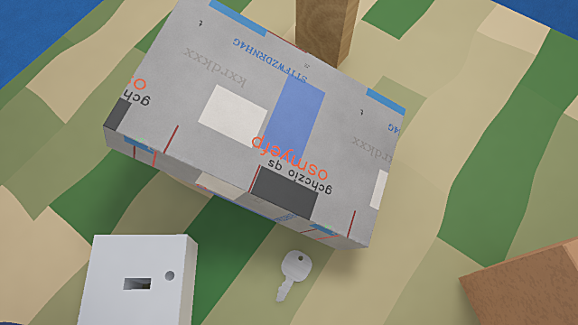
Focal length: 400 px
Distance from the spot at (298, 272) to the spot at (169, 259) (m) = 0.098
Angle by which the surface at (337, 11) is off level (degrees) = 90
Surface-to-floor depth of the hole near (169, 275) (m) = 0.009
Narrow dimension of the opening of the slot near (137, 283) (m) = 0.008
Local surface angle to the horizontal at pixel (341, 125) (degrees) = 23
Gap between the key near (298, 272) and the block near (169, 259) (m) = 0.064
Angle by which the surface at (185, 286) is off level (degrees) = 89
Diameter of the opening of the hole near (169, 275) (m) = 0.007
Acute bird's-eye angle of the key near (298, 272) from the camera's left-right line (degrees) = 60
